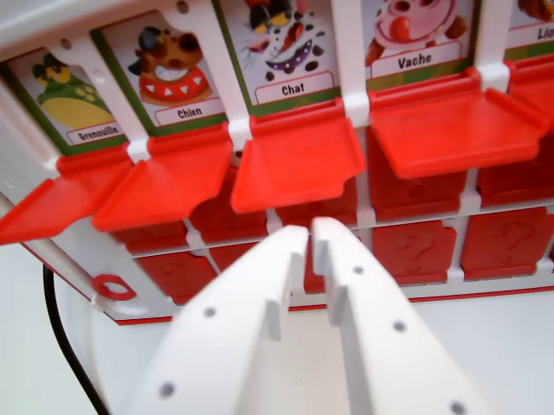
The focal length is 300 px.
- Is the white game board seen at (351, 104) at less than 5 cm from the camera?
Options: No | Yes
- No
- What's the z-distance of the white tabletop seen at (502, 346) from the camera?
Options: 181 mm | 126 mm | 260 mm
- 126 mm
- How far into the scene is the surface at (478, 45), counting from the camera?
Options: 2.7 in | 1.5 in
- 2.7 in
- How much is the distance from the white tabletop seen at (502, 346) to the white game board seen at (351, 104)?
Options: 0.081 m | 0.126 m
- 0.126 m
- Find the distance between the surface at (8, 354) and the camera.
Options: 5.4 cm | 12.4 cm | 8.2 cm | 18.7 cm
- 18.7 cm
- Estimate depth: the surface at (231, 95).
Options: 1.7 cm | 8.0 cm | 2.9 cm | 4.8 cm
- 8.0 cm
